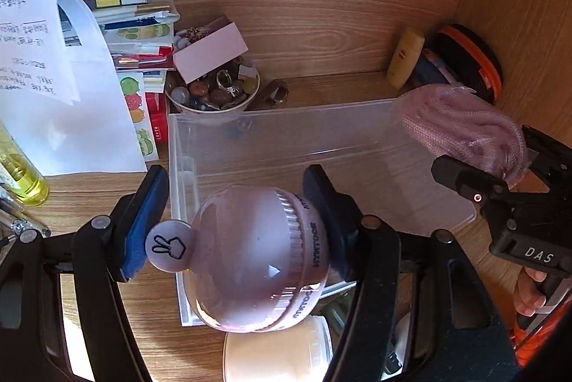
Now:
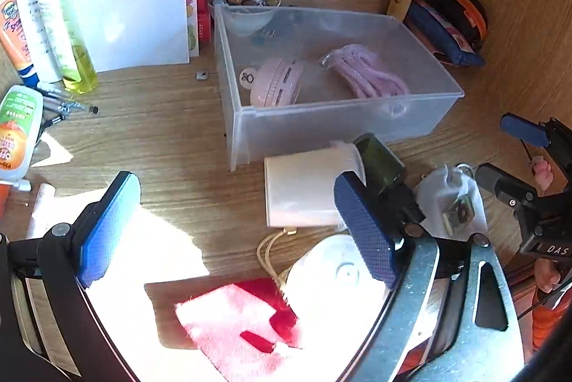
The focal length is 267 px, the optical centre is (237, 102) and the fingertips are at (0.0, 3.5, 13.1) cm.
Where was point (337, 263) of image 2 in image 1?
out of view
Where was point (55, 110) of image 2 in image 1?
[9, 227]
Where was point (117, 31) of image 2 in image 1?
[59, 140]
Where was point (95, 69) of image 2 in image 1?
[44, 176]
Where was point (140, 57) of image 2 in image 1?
[91, 164]
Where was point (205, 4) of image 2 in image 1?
[159, 103]
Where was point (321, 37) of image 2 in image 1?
[306, 132]
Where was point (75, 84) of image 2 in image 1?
[23, 199]
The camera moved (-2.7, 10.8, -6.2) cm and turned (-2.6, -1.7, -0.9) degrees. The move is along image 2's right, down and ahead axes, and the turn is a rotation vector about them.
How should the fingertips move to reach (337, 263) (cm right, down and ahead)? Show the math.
Match in image 1: out of view, so can't triangulate
Depth: about 14.0 cm
Right of the camera: about 6.4 cm
Down from the camera: about 10.4 cm
From the fingertips = (right, down, depth) - fingertips = (6.4, 10.4, 14.0) - (0.0, 3.5, 13.1) = (6.4, 6.9, 0.9) cm
If I closed now, would that point be between the fingertips? no
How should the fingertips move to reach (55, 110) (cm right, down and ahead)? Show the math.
Match in image 1: (9, 227)
Lens distortion: too large to triangulate
Depth: about 25.1 cm
Right of the camera: about -20.5 cm
Down from the camera: about 0.9 cm
From the fingertips = (right, down, depth) - fingertips = (-20.5, 0.9, 25.1) - (0.0, 3.5, 13.1) = (-20.5, -2.6, 12.0) cm
If I closed now, would that point be between the fingertips? no
